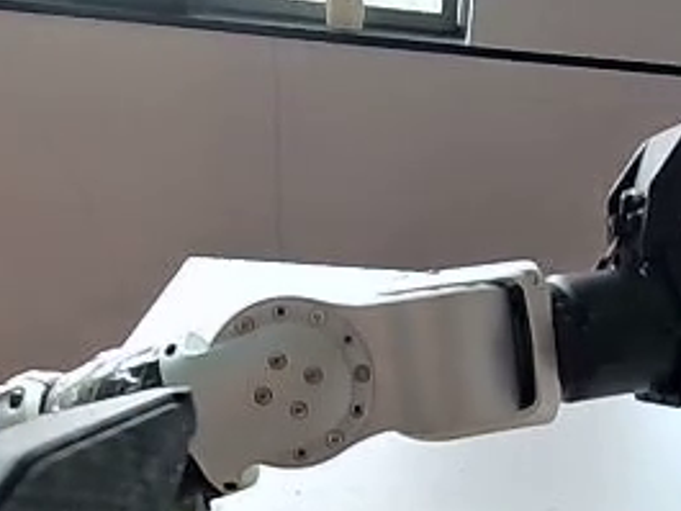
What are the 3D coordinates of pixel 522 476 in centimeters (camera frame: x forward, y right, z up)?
(50.5, 12.2, -15.0)

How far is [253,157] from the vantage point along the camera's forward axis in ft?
4.910

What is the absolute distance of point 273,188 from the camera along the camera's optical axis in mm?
1505

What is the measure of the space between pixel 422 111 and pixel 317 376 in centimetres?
123.2

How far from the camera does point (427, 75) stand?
1.434 metres

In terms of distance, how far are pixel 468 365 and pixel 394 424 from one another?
1.26 inches

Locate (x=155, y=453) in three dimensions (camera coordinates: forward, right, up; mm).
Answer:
(96, -22, -24)

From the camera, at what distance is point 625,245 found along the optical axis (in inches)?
11.27

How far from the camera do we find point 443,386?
0.256 m

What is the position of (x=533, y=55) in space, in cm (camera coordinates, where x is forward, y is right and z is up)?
(142.8, 34.8, 36.0)

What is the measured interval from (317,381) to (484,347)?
0.185 ft

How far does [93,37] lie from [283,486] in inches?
45.81

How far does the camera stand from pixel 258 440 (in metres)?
0.261

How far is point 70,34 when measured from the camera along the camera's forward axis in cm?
148.7

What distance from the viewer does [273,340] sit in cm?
26.0

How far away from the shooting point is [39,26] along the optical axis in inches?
58.59
